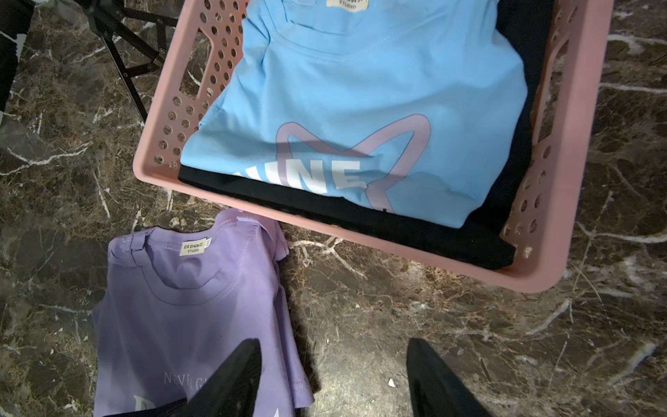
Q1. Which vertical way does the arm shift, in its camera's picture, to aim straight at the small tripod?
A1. up

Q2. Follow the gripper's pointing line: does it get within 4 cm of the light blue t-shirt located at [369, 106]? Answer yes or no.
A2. no

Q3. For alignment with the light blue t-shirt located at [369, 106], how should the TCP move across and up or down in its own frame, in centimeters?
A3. right by 3.2 cm; up by 7.5 cm

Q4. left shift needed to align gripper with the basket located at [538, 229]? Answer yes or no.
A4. no

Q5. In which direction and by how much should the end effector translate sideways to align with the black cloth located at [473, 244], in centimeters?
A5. right by 8.8 cm

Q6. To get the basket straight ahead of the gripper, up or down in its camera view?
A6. up

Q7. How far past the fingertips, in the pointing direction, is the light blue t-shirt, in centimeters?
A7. roughly 15.6 cm

